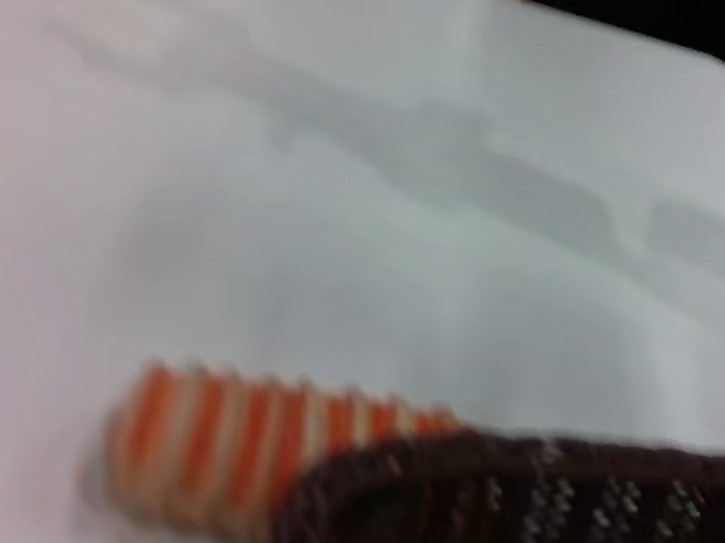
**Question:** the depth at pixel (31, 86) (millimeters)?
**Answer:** about 564 millimeters

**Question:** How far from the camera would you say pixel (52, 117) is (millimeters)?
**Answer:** about 552 millimeters

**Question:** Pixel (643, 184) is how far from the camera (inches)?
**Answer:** about 26.0 inches

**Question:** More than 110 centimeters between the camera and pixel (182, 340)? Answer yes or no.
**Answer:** no

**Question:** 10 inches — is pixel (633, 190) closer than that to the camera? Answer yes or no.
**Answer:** no

